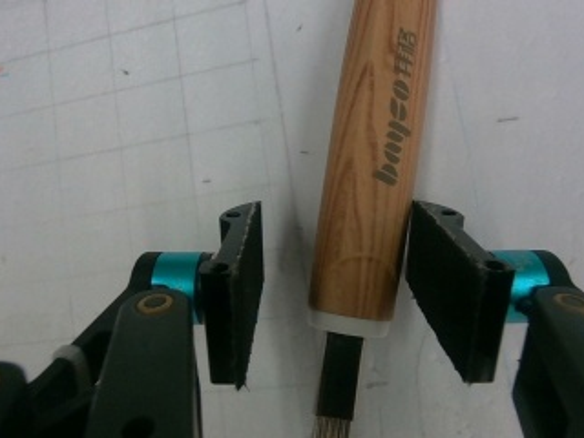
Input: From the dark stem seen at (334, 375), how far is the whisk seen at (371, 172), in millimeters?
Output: Straight line: 45 mm.
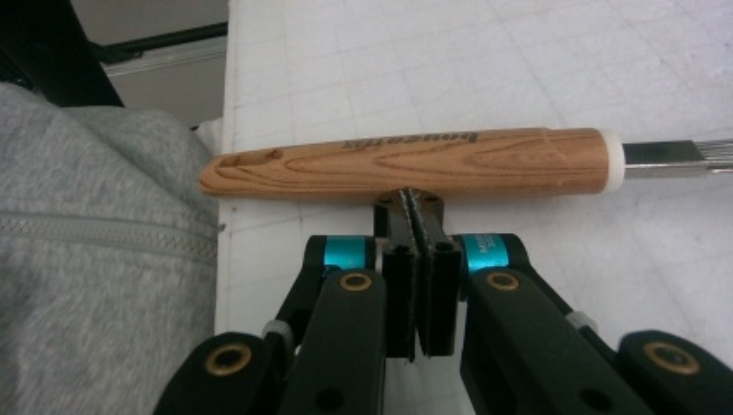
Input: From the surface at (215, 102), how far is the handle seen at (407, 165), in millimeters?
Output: Straight line: 1029 mm.
